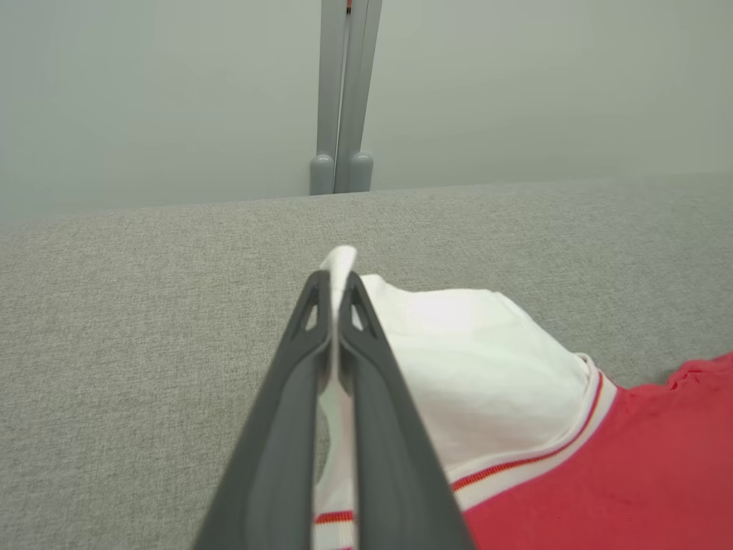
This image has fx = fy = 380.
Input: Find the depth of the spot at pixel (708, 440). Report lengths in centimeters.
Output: ~19 centimeters
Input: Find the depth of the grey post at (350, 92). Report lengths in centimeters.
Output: ~52 centimeters
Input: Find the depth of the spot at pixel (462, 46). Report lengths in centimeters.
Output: ~52 centimeters
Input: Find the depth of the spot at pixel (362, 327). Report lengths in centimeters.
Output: ~9 centimeters
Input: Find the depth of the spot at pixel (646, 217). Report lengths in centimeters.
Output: ~33 centimeters
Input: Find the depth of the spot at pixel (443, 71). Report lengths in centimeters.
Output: ~54 centimeters
